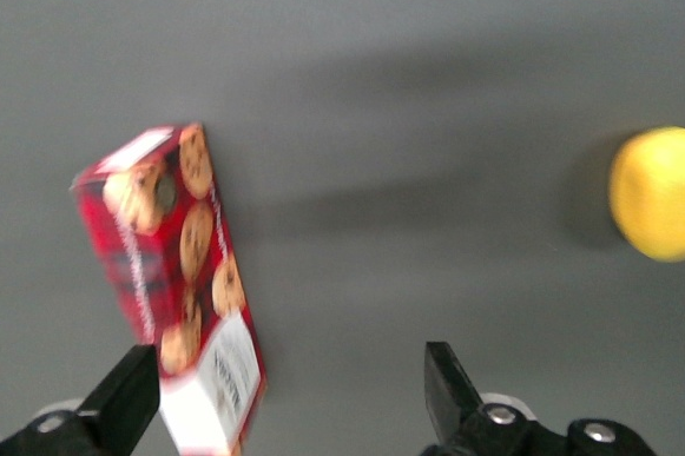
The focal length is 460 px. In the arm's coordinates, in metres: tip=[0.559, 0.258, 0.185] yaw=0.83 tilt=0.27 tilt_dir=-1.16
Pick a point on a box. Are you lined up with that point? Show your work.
Box: pixel (170, 263)
Where the gripper would land: (331, 171)
Offset right in the image ≈ -0.088 m
Offset up in the image ≈ -0.030 m
Image right, in the arm's axes = (cos(yaw), sin(yaw)) = (cos(0.83), sin(0.83)) = (0.675, 0.738)
Image up, in the arm's axes = (-sin(yaw), cos(yaw)) = (-0.738, 0.675)
Move = offset right × image right + offset up × image up = -0.088 × (0.675, 0.738) + (-0.030) × (-0.738, 0.675) = (-0.037, -0.085) m
New position = tip + move = (0.559, 0.258) + (-0.037, -0.085) = (0.522, 0.173) m
Distance to move = √((-0.037)² + (-0.085)²) = 0.093 m
Lined up (within 0.02 m)? 0.093 ≥ 0.02, so no
